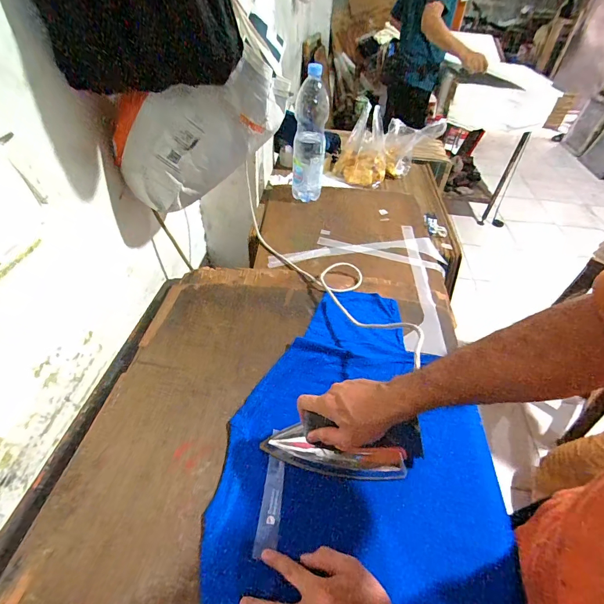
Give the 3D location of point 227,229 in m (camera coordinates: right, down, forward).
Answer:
(-0.232, -0.225, 1.109)

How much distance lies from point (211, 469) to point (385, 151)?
1176 millimetres

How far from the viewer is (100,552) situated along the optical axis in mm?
436

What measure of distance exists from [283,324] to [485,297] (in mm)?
1857

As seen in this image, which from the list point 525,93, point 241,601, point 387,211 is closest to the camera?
point 241,601

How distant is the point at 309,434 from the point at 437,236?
73.0 centimetres

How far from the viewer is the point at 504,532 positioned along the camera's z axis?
1.485 feet

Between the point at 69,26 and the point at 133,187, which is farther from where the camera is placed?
the point at 133,187

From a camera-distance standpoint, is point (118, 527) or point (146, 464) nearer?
point (118, 527)

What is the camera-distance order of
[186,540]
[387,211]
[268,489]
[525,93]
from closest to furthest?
[186,540]
[268,489]
[387,211]
[525,93]

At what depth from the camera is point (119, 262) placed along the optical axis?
688 millimetres

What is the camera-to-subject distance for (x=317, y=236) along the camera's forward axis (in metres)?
0.941

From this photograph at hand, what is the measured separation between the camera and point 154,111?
53.7cm

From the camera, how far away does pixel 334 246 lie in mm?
921

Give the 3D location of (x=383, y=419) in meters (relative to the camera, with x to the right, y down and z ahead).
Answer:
(0.096, 0.138, 0.420)

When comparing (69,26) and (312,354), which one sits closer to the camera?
(69,26)

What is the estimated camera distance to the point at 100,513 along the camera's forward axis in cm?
46.6

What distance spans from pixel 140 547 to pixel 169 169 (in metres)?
0.550

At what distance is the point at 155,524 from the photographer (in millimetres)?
463

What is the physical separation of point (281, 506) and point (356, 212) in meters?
0.800

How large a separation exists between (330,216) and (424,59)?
64.12 inches

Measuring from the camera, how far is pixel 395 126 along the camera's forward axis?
1.232 meters

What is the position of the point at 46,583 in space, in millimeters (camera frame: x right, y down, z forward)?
(-294, 324, 410)
